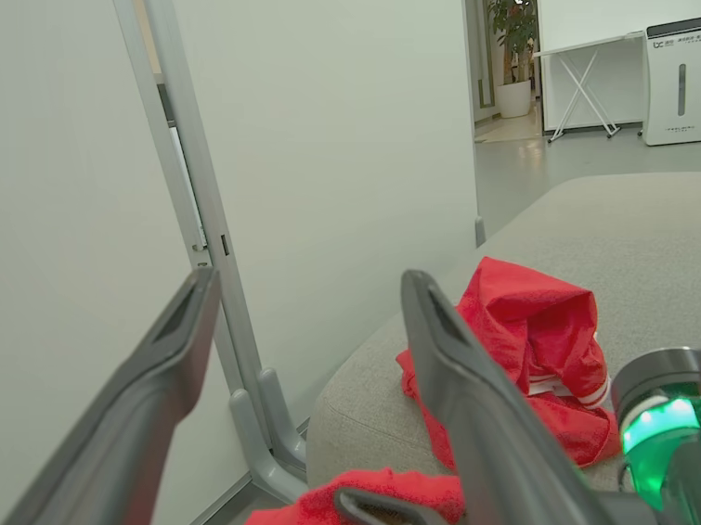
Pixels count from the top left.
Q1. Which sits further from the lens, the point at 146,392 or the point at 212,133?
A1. The point at 212,133 is more distant.

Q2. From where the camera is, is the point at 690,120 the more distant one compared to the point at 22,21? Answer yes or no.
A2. yes

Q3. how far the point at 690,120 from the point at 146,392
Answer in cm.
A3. About 377.9 cm, straight-line.

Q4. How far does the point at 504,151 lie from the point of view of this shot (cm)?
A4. Its depth is about 396.9 cm.

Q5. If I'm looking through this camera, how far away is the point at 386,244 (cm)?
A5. Close to 109.5 cm.

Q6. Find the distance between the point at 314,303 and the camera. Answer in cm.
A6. It's roughly 91.3 cm from the lens.

